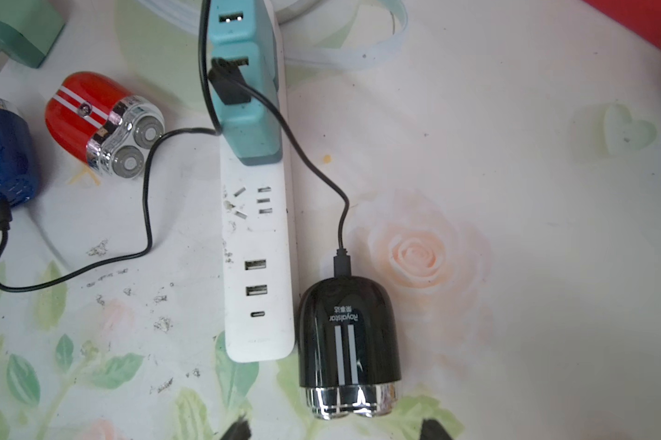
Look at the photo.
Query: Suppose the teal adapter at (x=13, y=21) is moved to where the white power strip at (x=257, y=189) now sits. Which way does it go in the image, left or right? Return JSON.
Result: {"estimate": "right"}
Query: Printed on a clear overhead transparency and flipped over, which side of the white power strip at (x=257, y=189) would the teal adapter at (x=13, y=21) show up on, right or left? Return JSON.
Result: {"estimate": "right"}
